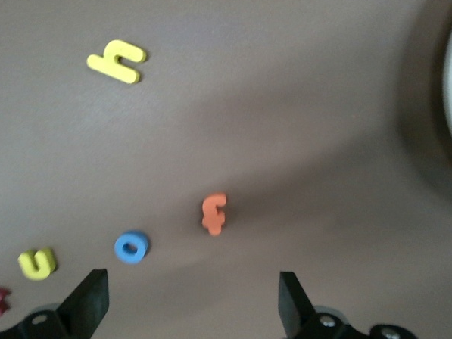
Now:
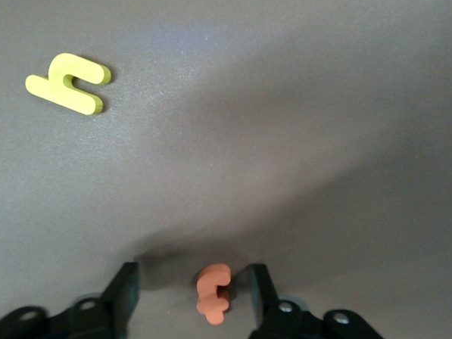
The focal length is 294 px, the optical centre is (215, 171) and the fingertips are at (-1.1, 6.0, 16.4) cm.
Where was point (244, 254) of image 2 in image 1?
[236, 186]
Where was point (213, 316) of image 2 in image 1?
[213, 229]
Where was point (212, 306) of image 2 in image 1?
[213, 221]
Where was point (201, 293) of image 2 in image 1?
[205, 212]
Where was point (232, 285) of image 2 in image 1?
[226, 205]
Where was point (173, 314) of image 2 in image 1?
[184, 229]
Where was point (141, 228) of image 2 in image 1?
[163, 166]
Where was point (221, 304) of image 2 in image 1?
[219, 220]
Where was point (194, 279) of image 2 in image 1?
[201, 202]
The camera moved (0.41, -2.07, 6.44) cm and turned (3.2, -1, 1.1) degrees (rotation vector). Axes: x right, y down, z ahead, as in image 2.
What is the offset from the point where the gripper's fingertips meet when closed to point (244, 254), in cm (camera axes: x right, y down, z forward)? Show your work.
Same point in image 1: (236, 186)
Lens distortion: small
Without the rotation = (236, 186) rotated by (-3.2, 1, -1.1) degrees = (242, 202)
Disparity in y = 202 - 254 = -52 px
Pixels from centre = 202 - 171 = 31 px
Depth = (focal length · move down - pixels from centre · move ahead) / disparity = (294 · (-2.07) - 31 · 6.44) / (-52) = (-608.58 - 199.64) / (-52) = -808.22 / (-52) = 15.5 cm
Right of the camera = (x - centre x) · depth / focal length = (244 - 215) · 15.5 / 294 = 1.5 cm
Down from the camera = (y - centre y) · depth / focal length = (254 - 171) · 15.5 / 294 = 4.4 cm
From the fingertips = (right, down, depth) - fingertips = (1.5, 4.4, 15.5) - (-1.1, 6.0, 16.4) = (2.6, -1.6, -0.9) cm
Would the fingertips close on that exact spot? maybe
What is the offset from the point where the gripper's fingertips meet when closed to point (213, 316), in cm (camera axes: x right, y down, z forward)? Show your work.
Same point in image 1: (213, 229)
Lens distortion: small
Without the rotation = (213, 229) rotated by (-3.2, 1, -1.1) degrees = (219, 246)
Disparity in y = 246 - 316 = -70 px
Pixels from centre = 246 - 171 = 75 px
Depth = (focal length · move down - pixels from centre · move ahead) / disparity = (294 · (-2.07) - 75 · 6.44) / (-70) = (-608.58 - 483) / (-70) = -1091.58 / (-70) = 15.6 cm
Right of the camera = (x - centre x) · depth / focal length = (213 - 215) · 15.6 / 294 = -0.1 cm
Down from the camera = (y - centre y) · depth / focal length = (316 - 171) · 15.6 / 294 = 7.7 cm
From the fingertips = (right, down, depth) - fingertips = (-0.1, 7.7, 15.6) - (-1.1, 6.0, 16.4) = (1.0, 1.7, -0.8) cm
Would the fingertips close on that exact spot? maybe
